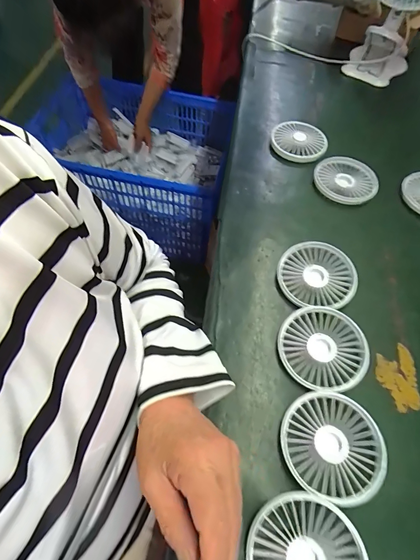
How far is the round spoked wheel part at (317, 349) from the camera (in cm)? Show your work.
Edges: (277, 349), (369, 349)
Physical span ≈ 9.7 cm
Apparent span = 369 − 277 = 92 px
Focal length ≈ 320 px
Depth = focal length × physical span ÷ apparent span = 320 × 9.7 ÷ 92 = 33.7 cm
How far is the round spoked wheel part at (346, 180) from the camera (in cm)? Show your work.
Edges: (313, 180), (378, 180)
Physical span ≈ 9.6 cm
Apparent span = 378 − 313 = 65 px
Depth = focal length × physical span ÷ apparent span = 320 × 9.6 ÷ 65 = 47.3 cm
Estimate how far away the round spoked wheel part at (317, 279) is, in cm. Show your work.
Edges: (276, 275), (357, 275)
Physical span ≈ 9.7 cm
Apparent span = 357 − 276 = 81 px
Depth = focal length × physical span ÷ apparent span = 320 × 9.7 ÷ 81 = 38.3 cm
